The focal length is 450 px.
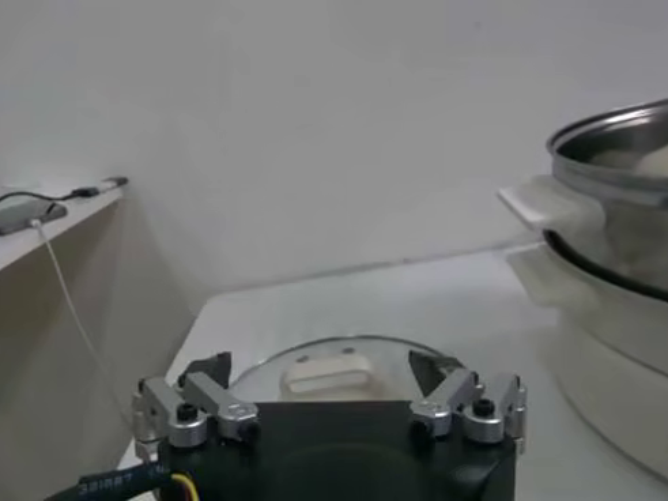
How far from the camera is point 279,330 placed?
23.67 inches

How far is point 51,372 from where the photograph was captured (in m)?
0.804

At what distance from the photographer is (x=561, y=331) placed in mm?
399

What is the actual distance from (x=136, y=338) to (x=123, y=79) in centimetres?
43.6

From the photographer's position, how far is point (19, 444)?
865mm

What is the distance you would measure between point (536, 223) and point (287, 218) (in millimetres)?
452

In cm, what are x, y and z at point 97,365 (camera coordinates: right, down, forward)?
(-44.5, 21.6, 80.0)

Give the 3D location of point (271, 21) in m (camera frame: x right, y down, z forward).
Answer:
(-0.087, -0.312, 0.609)

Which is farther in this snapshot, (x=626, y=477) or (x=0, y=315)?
(x=0, y=315)

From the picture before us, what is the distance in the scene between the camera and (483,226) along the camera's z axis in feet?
2.335

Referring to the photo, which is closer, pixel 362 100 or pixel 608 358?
pixel 608 358

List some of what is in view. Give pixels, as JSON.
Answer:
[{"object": "glass lid", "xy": [328, 361]}]

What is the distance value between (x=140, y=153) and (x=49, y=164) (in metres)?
0.153

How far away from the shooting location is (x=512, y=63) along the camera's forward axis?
0.631m

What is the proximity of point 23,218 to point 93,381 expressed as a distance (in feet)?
1.421

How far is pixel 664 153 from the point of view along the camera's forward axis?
1.295 feet

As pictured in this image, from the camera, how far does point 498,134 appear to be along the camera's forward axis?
2.178ft

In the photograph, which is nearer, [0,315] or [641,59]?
[641,59]
